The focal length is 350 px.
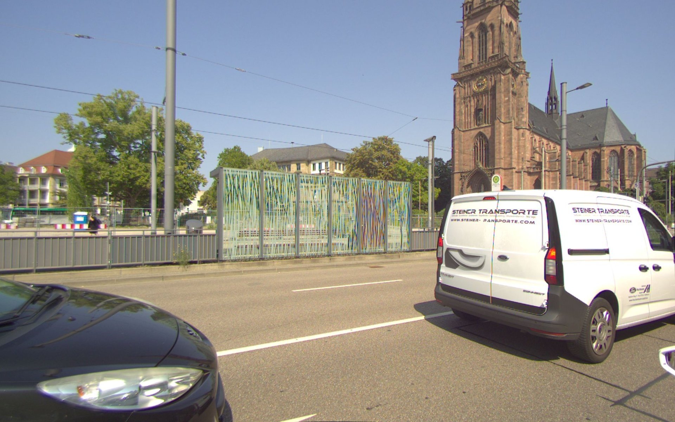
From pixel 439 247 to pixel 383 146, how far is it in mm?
71972

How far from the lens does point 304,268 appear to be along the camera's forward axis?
34.4 ft

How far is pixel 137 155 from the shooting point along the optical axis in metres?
53.4

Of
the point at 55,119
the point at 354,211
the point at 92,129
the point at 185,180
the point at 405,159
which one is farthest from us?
the point at 405,159

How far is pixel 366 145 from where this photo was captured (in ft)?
244

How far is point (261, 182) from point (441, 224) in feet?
23.6

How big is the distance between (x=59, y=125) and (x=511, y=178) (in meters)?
76.8

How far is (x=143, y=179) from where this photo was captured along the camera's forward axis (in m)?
51.2

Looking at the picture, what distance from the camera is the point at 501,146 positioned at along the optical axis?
70453 mm

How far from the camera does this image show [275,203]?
35.8 ft

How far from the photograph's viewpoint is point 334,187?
12.0 metres

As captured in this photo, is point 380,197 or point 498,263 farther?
point 380,197

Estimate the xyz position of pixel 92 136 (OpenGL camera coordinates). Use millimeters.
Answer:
(-37684, 11335, -52731)

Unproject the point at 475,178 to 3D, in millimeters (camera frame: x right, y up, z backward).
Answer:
(29645, 7268, -75561)

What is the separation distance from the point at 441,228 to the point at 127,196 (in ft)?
203

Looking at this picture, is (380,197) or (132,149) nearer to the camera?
(380,197)

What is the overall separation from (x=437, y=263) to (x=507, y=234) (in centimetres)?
110

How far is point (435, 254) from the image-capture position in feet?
15.1

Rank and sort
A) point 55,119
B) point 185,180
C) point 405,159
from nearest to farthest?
point 55,119
point 185,180
point 405,159

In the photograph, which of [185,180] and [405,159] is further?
[405,159]

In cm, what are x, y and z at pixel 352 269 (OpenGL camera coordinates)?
(37, -158, -1018)

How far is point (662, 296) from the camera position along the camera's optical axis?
4.60 meters

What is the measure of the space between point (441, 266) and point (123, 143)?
198ft
